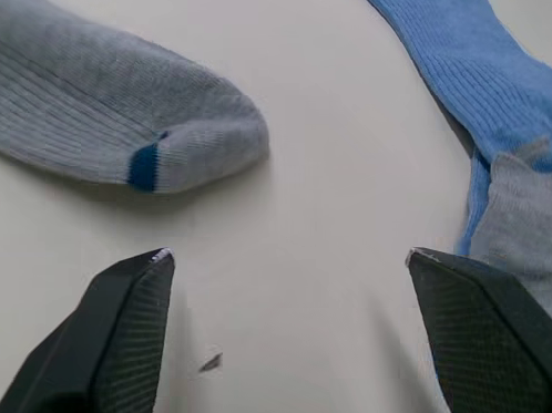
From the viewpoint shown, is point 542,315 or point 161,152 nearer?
point 542,315

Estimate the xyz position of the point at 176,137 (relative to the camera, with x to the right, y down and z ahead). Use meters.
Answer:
(-0.030, -0.021, 0.131)

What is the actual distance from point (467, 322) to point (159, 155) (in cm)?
9.0

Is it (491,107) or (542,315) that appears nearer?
(542,315)

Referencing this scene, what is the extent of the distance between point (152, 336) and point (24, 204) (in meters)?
0.063

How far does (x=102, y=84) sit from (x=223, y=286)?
0.077 metres

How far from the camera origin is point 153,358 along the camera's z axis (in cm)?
9.2

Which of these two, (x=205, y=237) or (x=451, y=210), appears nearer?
(x=205, y=237)

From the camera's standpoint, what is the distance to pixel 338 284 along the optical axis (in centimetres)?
13.8

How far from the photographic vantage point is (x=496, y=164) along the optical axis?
0.583 ft

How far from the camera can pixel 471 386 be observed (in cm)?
7.7

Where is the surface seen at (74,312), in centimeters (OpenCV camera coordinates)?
(-3.2, 1.7, 6.7)

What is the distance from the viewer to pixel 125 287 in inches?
2.91

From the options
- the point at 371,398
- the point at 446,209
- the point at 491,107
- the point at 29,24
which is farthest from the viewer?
the point at 491,107

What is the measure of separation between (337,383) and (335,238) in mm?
48

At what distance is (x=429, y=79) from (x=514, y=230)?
3.70 inches

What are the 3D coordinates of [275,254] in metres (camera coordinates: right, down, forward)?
(0.000, 0.015, 0.138)

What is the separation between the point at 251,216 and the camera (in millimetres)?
142

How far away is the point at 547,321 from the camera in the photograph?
2.67 inches

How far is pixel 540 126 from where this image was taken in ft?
0.638

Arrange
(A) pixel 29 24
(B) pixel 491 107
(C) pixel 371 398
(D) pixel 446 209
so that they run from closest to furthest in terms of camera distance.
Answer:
(C) pixel 371 398
(A) pixel 29 24
(D) pixel 446 209
(B) pixel 491 107

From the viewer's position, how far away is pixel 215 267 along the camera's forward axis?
0.423 ft

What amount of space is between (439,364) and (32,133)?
13.2 centimetres
